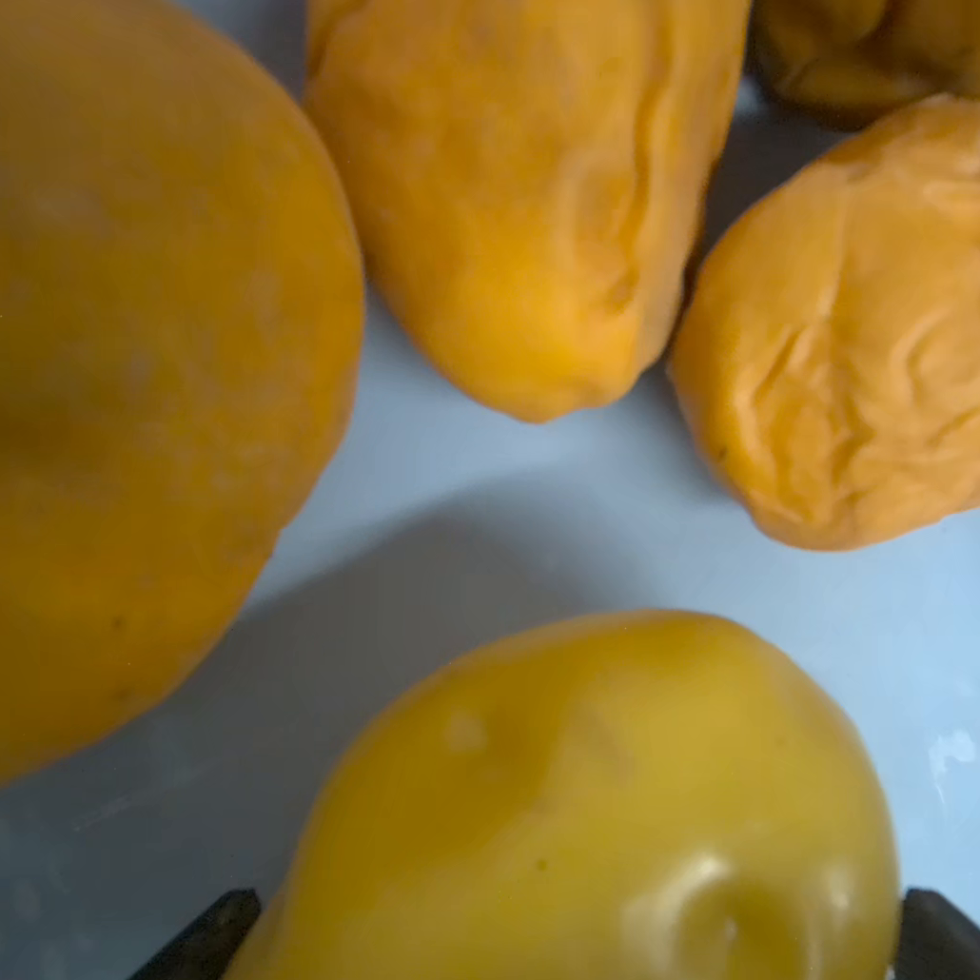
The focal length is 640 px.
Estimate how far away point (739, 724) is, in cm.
6.9
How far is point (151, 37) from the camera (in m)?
0.057
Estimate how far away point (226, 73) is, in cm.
6.1
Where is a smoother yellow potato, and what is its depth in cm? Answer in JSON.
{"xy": [566, 835], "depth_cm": 6.1}
